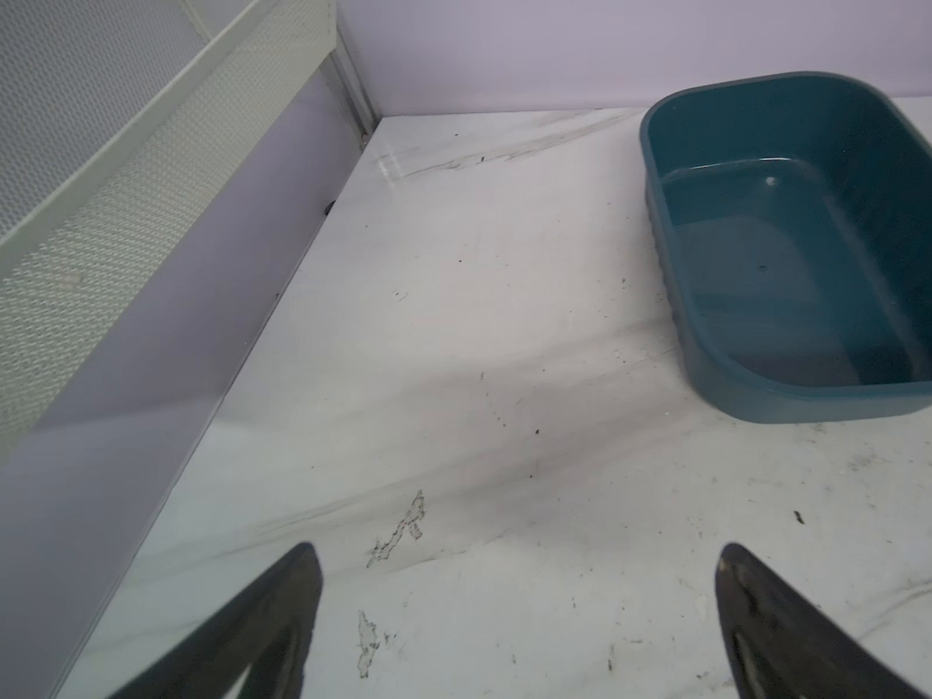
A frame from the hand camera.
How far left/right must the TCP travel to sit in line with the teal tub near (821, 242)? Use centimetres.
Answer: right: 22.6 centimetres
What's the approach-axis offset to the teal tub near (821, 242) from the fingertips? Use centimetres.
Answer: roughly 22.8 centimetres
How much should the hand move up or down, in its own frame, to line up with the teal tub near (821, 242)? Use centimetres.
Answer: up: 2.1 centimetres
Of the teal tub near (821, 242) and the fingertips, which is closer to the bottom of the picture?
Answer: the fingertips
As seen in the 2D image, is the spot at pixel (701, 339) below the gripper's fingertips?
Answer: no
